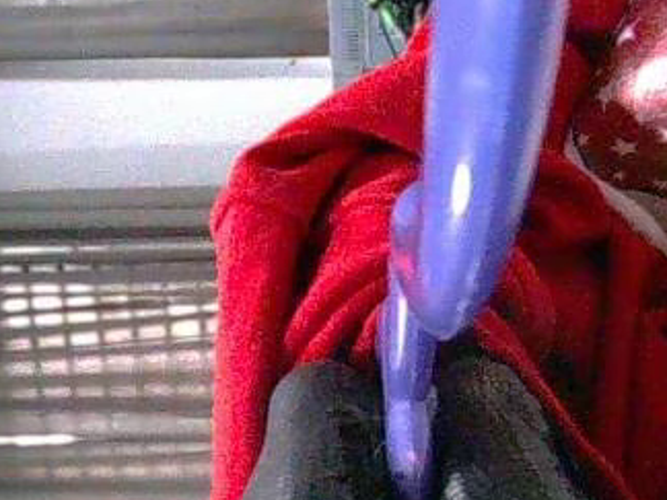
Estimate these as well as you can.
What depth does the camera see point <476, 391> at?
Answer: I'd estimate 75 millimetres.
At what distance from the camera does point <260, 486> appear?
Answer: The depth is 67 millimetres.
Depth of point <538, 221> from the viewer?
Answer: Looks like 144 millimetres.
